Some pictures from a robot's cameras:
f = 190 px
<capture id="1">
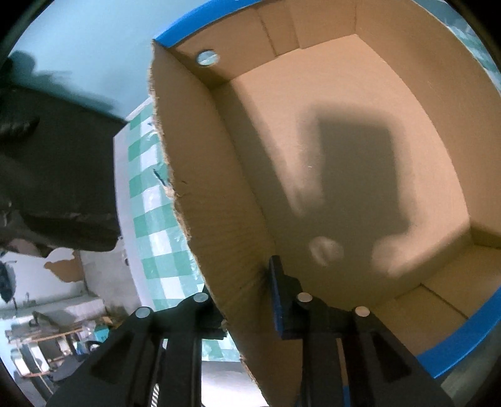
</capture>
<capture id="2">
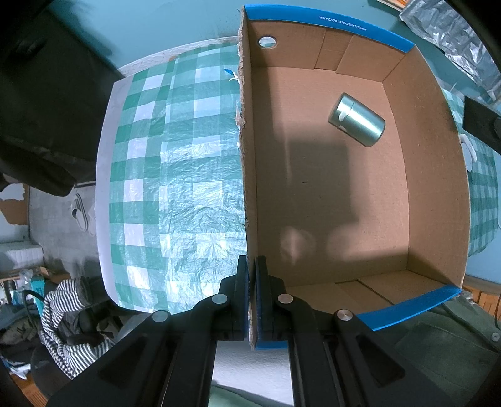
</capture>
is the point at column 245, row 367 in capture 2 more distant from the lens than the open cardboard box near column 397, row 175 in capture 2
yes
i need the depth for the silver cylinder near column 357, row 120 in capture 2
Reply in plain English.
The silver cylinder near column 357, row 120 in capture 2 appears at a camera distance of 6.8 in.
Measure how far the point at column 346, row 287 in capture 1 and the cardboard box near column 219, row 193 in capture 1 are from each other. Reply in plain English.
Straight-line distance, the point at column 346, row 287 in capture 1 to the cardboard box near column 219, row 193 in capture 1: 5.5 in.
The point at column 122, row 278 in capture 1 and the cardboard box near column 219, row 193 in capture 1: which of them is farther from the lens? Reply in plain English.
Measured from the camera, the farther of the point at column 122, row 278 in capture 1 and the cardboard box near column 219, row 193 in capture 1 is the point at column 122, row 278 in capture 1.
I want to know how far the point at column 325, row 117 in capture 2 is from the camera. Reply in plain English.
From the lens, the point at column 325, row 117 in capture 2 is about 8.2 in away.
